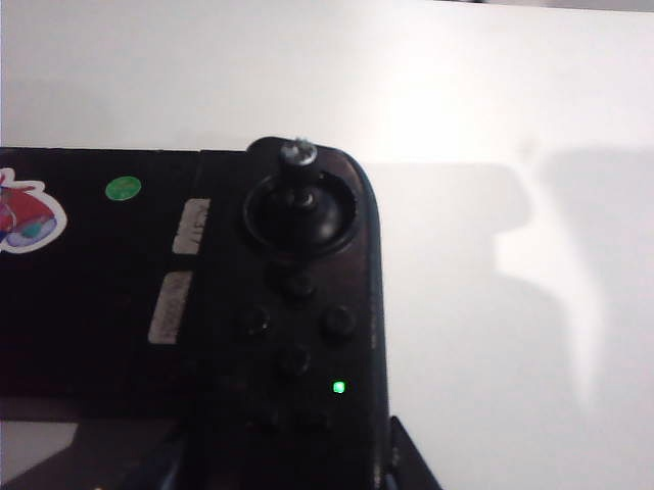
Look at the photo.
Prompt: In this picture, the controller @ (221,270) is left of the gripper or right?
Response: left

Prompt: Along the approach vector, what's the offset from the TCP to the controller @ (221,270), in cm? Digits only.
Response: 3.3

